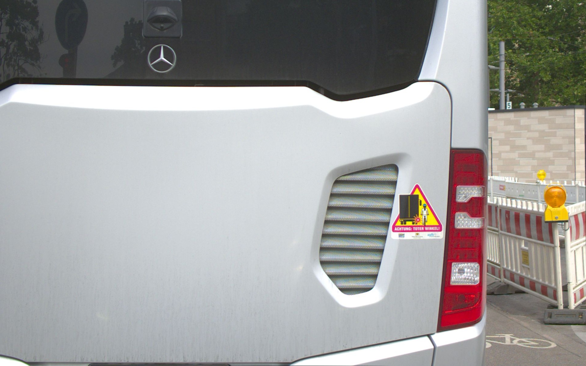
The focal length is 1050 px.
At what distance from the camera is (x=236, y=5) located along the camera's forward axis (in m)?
3.80

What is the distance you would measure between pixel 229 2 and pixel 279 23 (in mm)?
200

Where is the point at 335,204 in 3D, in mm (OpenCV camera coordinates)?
(163, 92, 3833)

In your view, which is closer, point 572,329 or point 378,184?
point 378,184

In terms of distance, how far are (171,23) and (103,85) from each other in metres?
0.34

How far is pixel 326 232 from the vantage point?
150 inches

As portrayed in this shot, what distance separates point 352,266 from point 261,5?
101cm

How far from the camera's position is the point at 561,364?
26.3ft

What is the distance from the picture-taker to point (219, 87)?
3799 millimetres

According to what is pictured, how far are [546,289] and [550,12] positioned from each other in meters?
65.9

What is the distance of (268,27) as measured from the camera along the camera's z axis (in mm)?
3845

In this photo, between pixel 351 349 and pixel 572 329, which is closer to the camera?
pixel 351 349

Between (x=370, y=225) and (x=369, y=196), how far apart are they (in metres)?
0.13

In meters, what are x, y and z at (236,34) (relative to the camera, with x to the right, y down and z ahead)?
(-0.20, -0.52, 3.81)

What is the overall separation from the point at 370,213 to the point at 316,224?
9.1 inches

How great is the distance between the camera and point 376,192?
387 cm

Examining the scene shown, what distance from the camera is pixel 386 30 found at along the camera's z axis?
3835 mm

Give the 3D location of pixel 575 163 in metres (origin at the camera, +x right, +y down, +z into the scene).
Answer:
(7.46, -0.42, 27.45)

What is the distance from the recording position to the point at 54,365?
12.5ft

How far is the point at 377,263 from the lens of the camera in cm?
387
